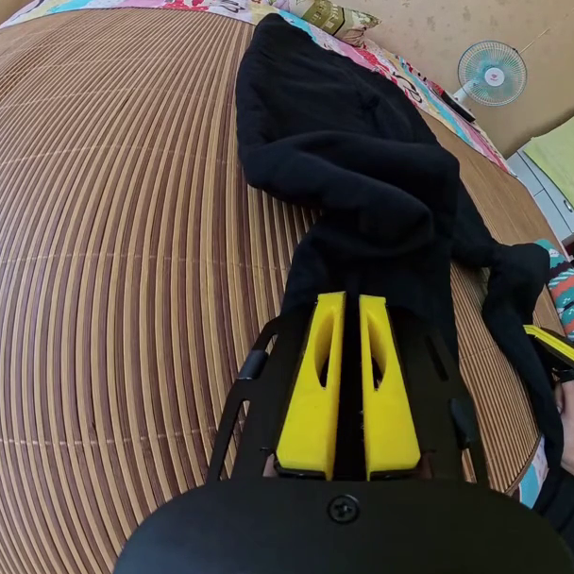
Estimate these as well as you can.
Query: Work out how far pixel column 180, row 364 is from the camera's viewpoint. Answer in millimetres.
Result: 142 mm.
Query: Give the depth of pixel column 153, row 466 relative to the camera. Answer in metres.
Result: 0.110 m.
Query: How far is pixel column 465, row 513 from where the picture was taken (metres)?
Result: 0.034 m.
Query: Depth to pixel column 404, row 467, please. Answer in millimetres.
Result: 53 mm.
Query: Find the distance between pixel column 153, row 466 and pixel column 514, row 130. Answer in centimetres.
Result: 267.1 cm.
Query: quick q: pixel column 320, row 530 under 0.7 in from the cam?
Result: No.
